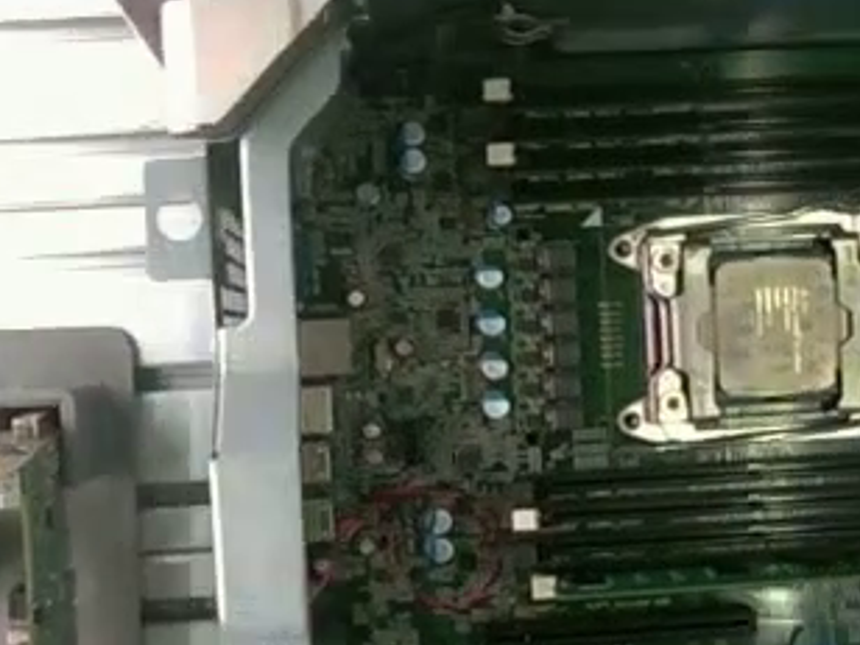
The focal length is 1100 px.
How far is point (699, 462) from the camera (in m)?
0.359
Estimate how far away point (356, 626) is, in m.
0.358
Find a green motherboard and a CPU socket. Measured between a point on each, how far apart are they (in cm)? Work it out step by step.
Green motherboard: pixel (691, 347), depth ≈ 35.4 cm
CPU socket: pixel (772, 322), depth ≈ 35.2 cm
Offset across the image ≈ 2.7 cm
Depth offset = 35.4 − 35.2 = 0.2 cm
Total distance = √(offset across the image² + depth offset²) = √(2.7² + 0.2²) = 2.7 cm
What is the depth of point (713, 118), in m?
0.354
